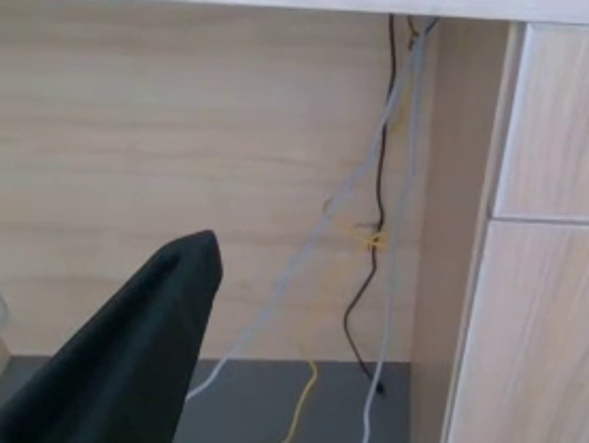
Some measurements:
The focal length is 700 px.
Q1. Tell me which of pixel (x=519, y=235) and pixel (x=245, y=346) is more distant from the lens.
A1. Pixel (x=245, y=346)

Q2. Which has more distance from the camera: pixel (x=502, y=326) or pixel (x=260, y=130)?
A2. Pixel (x=260, y=130)

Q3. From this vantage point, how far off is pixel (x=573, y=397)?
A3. 55.6 centimetres

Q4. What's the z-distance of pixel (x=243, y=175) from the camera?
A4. 107.1 centimetres

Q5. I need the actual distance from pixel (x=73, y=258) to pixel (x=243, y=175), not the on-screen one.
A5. 34.1 centimetres

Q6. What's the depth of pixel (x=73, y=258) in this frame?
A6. 123.3 centimetres

